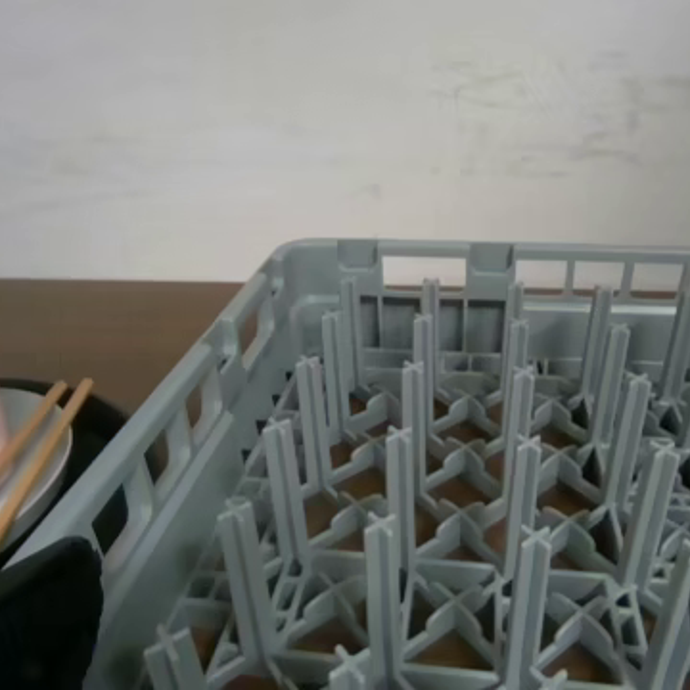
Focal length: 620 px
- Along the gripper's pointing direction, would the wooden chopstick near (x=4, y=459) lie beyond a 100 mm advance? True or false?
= True
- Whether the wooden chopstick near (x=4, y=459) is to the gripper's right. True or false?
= False
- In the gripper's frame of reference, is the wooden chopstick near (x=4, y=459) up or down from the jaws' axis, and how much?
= Down 131 mm
